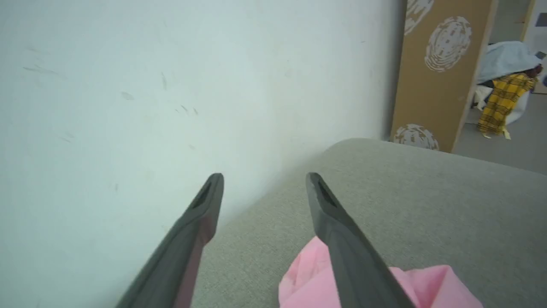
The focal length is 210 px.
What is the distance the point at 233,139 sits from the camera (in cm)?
46.5

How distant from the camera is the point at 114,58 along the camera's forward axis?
0.296 m

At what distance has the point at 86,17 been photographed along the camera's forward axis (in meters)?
0.263

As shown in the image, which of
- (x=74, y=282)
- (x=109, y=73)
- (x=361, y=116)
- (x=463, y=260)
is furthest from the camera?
(x=361, y=116)

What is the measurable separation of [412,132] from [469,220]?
0.837 m

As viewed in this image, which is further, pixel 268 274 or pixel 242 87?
pixel 242 87

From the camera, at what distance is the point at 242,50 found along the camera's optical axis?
1.353ft

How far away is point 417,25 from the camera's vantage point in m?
0.744

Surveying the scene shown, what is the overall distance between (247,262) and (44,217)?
0.315 meters

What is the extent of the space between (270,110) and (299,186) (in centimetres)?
19.1

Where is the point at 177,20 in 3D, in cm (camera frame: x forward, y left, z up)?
(32.9, 15.2, 20.3)

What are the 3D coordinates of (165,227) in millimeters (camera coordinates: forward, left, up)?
(429, 220, -163)

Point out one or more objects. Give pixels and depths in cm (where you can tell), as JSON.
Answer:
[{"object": "garment", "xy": [308, 278]}, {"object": "brown cardboard panel", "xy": [440, 72], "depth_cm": 76.7}]

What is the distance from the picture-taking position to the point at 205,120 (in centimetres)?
41.1

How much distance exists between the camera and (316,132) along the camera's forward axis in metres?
0.636

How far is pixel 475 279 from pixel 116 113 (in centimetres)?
52.2

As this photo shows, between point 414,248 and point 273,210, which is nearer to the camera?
point 414,248

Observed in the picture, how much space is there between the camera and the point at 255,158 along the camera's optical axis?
52.0cm
